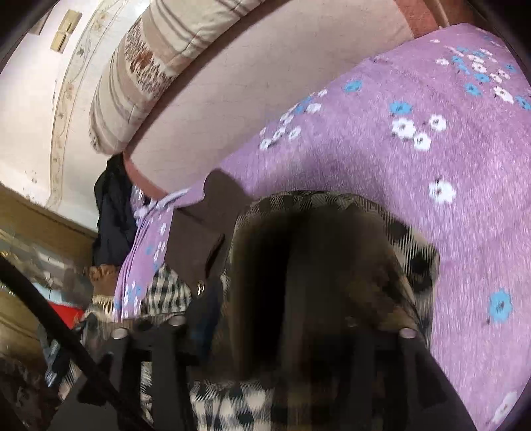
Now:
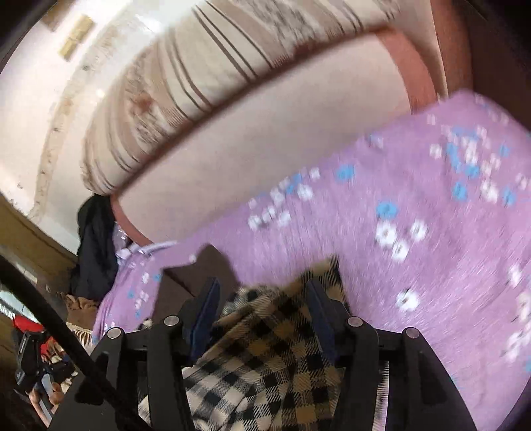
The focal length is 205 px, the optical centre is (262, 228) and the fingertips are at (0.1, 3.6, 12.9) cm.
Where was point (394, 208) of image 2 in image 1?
[407, 105]
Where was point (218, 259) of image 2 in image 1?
[230, 185]
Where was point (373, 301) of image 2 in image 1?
[402, 194]
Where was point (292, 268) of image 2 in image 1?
[306, 172]
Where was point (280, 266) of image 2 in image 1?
[294, 174]
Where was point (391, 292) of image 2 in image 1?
[420, 184]
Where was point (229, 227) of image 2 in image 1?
[239, 156]
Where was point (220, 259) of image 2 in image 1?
[232, 184]
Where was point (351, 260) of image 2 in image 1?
[369, 154]
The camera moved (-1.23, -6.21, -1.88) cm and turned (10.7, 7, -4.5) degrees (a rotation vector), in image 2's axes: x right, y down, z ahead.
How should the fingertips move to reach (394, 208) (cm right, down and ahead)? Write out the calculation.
Match in image 1: (407, 105)
Lens distortion: too large to triangulate
Depth ≈ 19.9 cm
Right of the camera ≈ 15.1 cm
Down from the camera ≈ -2.3 cm
Offset = (right, down, depth) − fingertips = (15.1, -2.3, 19.9) − (0.1, 3.6, 12.9) = (15.0, -5.9, 7.0) cm
Would the fingertips close on that exact spot? no
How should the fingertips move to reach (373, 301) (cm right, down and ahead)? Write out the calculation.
Match in image 1: (402, 194)
Lens distortion: too large to triangulate
Depth ≈ 16.5 cm
Right of the camera ≈ 10.5 cm
Down from the camera ≈ 7.0 cm
Offset = (right, down, depth) − fingertips = (10.5, 7.0, 16.5) − (0.1, 3.6, 12.9) = (10.4, 3.4, 3.6) cm
Would the fingertips close on that exact spot? no
